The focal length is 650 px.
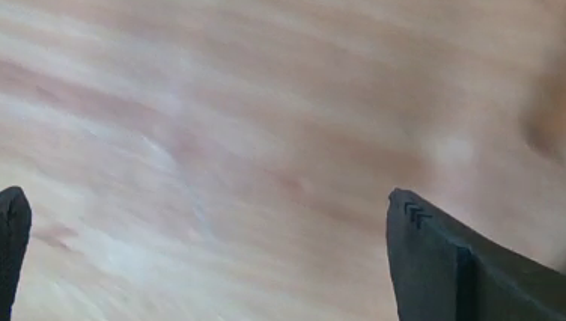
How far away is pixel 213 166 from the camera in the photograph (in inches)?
10.98

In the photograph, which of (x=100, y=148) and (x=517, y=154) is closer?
(x=517, y=154)

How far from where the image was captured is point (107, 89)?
282mm

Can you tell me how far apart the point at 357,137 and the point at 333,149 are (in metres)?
0.01

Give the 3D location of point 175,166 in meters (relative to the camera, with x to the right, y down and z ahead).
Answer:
(-0.047, 0.002, 0.281)

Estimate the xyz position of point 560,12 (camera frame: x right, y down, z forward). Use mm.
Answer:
(107, -57, 254)

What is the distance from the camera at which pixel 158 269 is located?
0.940 ft

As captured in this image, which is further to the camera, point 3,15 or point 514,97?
point 3,15

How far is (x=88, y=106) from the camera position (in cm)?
28.4

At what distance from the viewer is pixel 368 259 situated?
10.77 inches

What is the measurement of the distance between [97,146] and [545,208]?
189 millimetres

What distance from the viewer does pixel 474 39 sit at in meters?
0.26

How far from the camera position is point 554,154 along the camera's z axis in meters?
0.25

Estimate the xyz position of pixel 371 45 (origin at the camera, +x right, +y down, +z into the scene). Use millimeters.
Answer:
(35, -47, 265)

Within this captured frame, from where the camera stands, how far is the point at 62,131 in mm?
287

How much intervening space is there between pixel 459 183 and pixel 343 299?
2.66 inches

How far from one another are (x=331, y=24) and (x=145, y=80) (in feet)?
0.28

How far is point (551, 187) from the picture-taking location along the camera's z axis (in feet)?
0.86

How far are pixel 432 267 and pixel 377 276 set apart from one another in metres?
0.16

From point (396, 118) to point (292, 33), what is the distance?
0.180 feet

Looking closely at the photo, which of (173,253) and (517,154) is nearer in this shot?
(517,154)
